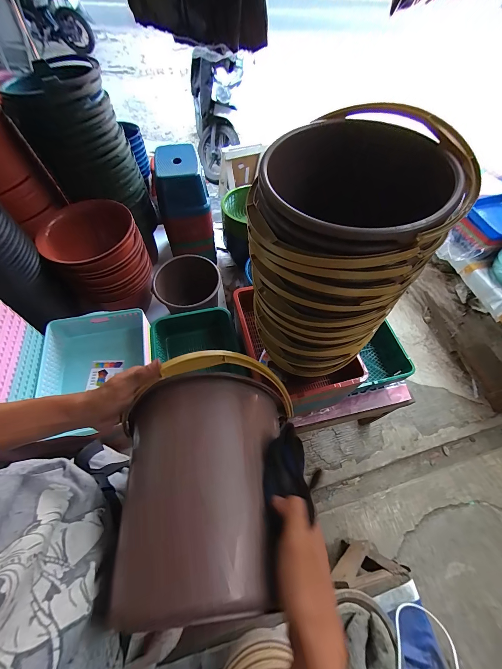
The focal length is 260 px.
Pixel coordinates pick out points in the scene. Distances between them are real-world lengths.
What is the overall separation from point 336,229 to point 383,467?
1.42 metres

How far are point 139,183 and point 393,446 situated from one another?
1639 mm

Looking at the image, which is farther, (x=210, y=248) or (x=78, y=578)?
(x=210, y=248)

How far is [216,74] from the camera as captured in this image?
178.0 cm

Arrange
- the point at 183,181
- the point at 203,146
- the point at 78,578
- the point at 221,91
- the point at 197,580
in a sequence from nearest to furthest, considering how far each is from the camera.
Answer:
the point at 197,580, the point at 78,578, the point at 183,181, the point at 221,91, the point at 203,146

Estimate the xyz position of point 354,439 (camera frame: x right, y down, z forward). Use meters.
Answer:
(0.538, 0.543, 1.368)

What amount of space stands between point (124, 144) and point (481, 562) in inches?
83.63

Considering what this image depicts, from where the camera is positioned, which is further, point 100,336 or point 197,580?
point 100,336

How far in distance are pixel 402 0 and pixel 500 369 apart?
1.61 metres

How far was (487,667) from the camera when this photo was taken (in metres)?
0.96

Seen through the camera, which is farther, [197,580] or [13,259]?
[13,259]

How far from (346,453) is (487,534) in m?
0.66

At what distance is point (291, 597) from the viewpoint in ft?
0.77

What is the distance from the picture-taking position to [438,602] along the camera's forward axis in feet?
3.34

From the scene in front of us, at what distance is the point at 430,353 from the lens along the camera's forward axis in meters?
1.61

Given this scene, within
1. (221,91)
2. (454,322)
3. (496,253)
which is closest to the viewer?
(496,253)

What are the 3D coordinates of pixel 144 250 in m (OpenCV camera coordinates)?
(-0.378, -0.298, 0.936)

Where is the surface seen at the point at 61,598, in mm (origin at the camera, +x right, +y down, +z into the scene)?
(-185, 257, 257)

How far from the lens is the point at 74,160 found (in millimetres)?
793

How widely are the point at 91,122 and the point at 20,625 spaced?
993 mm

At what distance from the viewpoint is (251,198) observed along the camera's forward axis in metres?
0.39

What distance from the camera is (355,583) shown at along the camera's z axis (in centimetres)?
77.3

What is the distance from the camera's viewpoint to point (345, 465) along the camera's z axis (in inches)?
51.59
